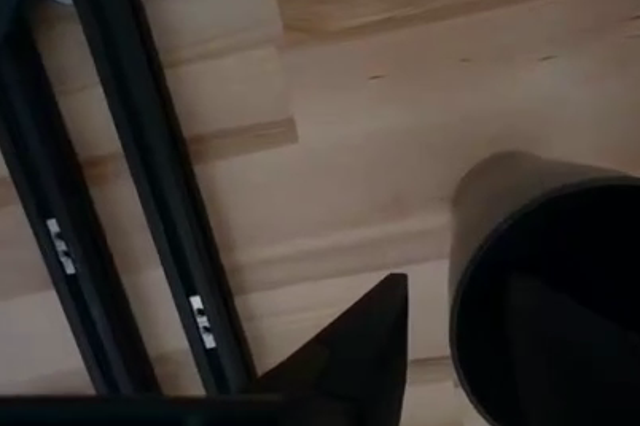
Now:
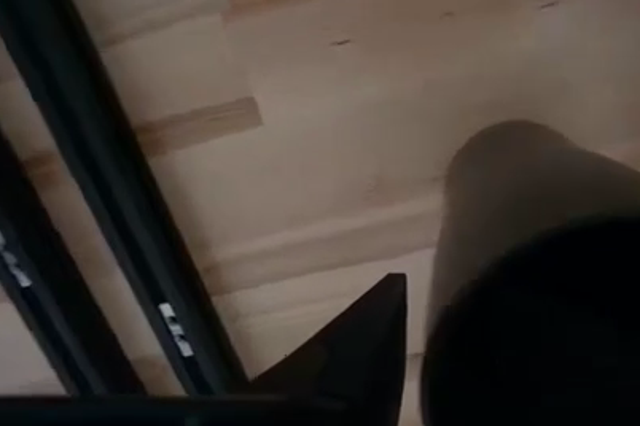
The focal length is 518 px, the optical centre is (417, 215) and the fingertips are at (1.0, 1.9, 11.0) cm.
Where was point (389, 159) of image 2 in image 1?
[404, 180]
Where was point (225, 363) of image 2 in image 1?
[242, 360]
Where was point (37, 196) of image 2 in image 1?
[89, 194]
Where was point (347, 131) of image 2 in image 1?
[371, 152]
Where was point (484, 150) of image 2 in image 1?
[489, 168]
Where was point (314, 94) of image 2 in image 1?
[346, 119]
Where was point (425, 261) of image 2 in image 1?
[437, 273]
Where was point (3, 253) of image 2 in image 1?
[56, 241]
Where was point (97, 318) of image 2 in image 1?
[127, 313]
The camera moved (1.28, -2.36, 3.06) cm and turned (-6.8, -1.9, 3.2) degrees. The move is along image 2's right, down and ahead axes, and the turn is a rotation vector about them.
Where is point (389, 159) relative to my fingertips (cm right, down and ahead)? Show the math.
Same point in image 1: (404, 180)
Lens distortion: small
Corrected for the turn = (404, 180) rotated by (6.8, 1.9, -3.2) degrees = (417, 118)
Parallax in y = 118 - 159 = -41 px
Pixels from centre = 118 - 215 = -97 px
Depth = (focal length · move down - pixels from centre · move ahead) / parallax = (518 · (-2.36) - (-97) · 3.06) / (-41) = (-1222.48 - (-296.82)) / (-41) = -925.66 / (-41) = 22.6 cm
Right of the camera = (x - centre x) · depth / focal length = (389 - 417) · 22.6 / 518 = -1.2 cm
Down from the camera = (y - centre y) · depth / focal length = (159 - 215) · 22.6 / 518 = -2.4 cm
From the fingertips = (right, down, depth) - fingertips = (-1.2, -2.4, 22.6) - (1.0, 1.9, 11.0) = (-2.2, -4.3, 11.6) cm
Between the fingers? no
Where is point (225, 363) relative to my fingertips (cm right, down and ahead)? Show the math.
Same point in image 1: (242, 360)
Lens distortion: small
Corrected for the turn = (242, 360) rotated by (6.8, 1.9, -3.2) degrees = (272, 303)
Parallax in y = 303 - 363 = -60 px
Pixels from centre = 303 - 215 = 88 px
Depth = (focal length · move down - pixels from centre · move ahead) / parallax = (518 · (-2.36) - 88 · 3.06) / (-60) = (-1222.48 - 269.28) / (-60) = -1491.76 / (-60) = 24.9 cm
Right of the camera ≈ -9.3 cm
Down from the camera ≈ 7.2 cm
From the fingertips = (right, down, depth) - fingertips = (-9.3, 7.2, 24.9) - (1.0, 1.9, 11.0) = (-10.3, 5.3, 13.9) cm
Between the fingers? no
